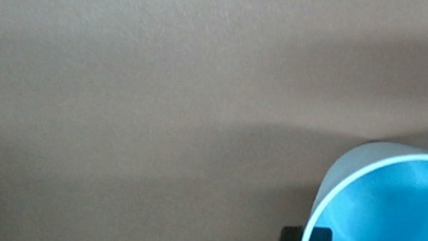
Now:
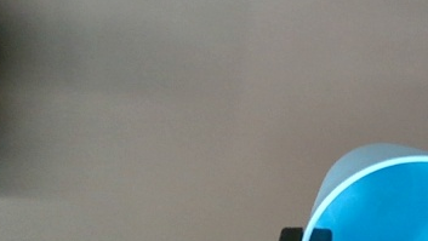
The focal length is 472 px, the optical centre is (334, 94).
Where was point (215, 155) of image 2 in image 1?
out of view
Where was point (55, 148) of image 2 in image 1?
out of view
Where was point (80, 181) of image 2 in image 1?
out of view
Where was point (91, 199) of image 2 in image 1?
out of view
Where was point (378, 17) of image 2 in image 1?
out of view
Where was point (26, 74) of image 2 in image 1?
out of view
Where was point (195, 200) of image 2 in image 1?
out of view
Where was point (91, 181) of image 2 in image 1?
out of view
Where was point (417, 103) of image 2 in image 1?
out of view
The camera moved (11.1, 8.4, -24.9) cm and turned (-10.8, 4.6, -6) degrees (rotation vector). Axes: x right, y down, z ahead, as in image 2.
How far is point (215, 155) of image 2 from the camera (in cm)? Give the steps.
Match in image 1: out of view, so can't triangulate
Depth by eye ≈ 54.1 cm
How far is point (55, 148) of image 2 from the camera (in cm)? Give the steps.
Match in image 1: out of view, so can't triangulate
Depth by eye ≈ 52.9 cm
